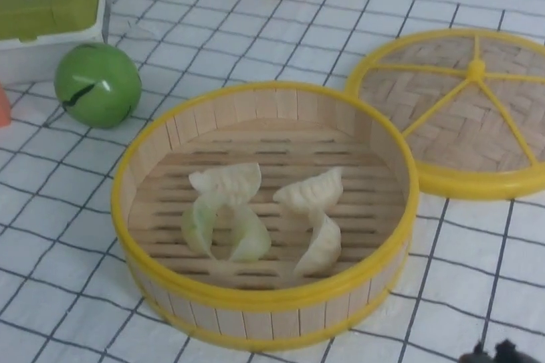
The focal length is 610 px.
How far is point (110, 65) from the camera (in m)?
0.540
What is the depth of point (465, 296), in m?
0.430
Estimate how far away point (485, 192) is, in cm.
47.6
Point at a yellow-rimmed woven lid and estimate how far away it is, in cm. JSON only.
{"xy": [491, 104], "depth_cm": 50.6}
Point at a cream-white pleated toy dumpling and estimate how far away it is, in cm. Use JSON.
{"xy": [313, 194], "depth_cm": 44.2}
